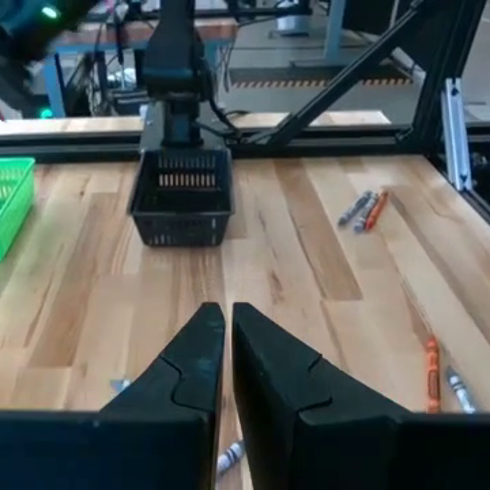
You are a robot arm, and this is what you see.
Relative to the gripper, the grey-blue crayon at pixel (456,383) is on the right.
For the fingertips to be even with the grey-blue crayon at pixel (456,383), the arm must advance 18.9 cm.
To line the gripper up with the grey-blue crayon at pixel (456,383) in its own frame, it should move 19.8 cm right and 16.0 cm down.
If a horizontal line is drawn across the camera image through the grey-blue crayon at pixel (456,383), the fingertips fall above it.
